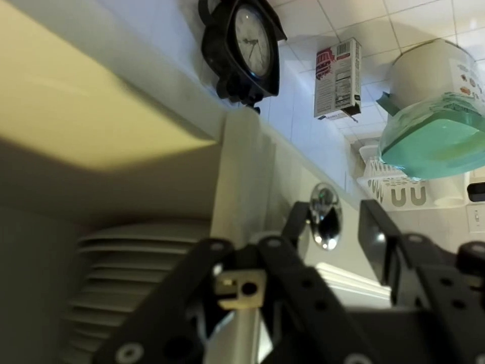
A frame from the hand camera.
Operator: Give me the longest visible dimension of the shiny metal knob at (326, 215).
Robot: 30 millimeters.
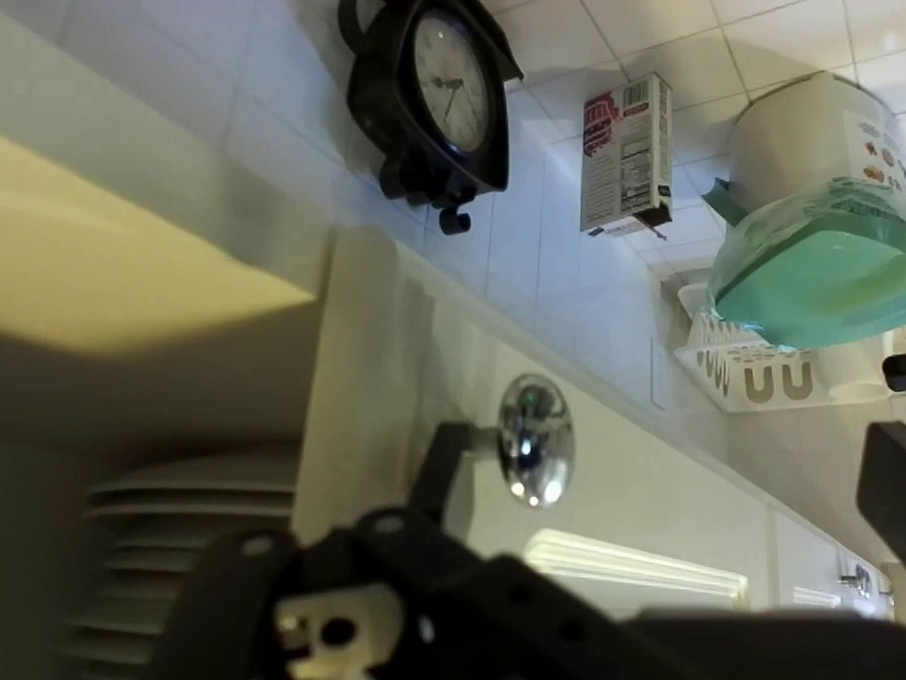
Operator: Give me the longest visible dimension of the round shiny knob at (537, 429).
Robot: 29 millimeters.
